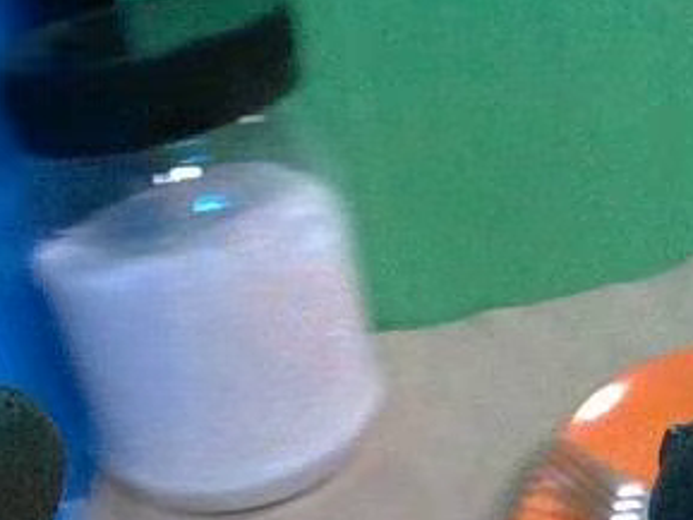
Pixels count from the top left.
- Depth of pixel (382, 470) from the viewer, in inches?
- Looks like 13.5 in.
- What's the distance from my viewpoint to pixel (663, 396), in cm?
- Approximately 34.0 cm.
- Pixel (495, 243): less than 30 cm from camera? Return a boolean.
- False
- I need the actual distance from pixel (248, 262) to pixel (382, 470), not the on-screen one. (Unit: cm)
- ~9.5 cm
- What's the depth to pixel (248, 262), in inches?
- I'd estimate 11.8 in.
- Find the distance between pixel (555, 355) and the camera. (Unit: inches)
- About 15.5 in.
